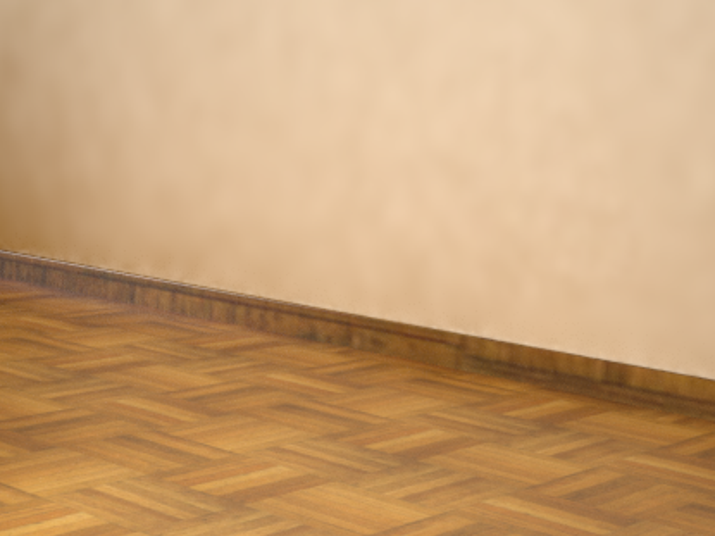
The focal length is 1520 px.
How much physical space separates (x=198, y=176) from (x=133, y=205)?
0.33 meters

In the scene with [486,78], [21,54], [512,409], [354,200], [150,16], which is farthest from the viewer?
[21,54]

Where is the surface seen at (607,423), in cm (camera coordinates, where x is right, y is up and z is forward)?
(58, -35, 372)

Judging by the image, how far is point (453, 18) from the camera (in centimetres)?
420

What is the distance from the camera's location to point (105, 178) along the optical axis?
515 centimetres

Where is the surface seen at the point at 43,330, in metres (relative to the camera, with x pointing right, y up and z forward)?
(-0.93, -0.19, 4.51)

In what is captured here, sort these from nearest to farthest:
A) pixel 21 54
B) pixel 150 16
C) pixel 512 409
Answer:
1. pixel 512 409
2. pixel 150 16
3. pixel 21 54

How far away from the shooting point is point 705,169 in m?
3.77

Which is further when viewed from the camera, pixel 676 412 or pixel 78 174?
pixel 78 174

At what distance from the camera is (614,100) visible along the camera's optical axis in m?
3.91

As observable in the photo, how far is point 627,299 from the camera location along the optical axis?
3.94 m

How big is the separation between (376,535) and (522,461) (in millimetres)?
660

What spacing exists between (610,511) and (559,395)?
1033 mm

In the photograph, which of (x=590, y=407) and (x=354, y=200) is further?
(x=354, y=200)

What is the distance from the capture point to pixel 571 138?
3999 millimetres

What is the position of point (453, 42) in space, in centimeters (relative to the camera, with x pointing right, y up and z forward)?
(27, 62, 421)

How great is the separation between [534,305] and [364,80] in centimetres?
83

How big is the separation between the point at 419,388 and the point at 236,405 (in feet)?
1.79

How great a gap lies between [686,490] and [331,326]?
1586 mm

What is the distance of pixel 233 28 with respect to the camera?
4.73 meters

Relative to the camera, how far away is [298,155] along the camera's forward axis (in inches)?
181

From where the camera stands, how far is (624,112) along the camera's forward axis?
3.90 metres

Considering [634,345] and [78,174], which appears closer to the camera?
[634,345]
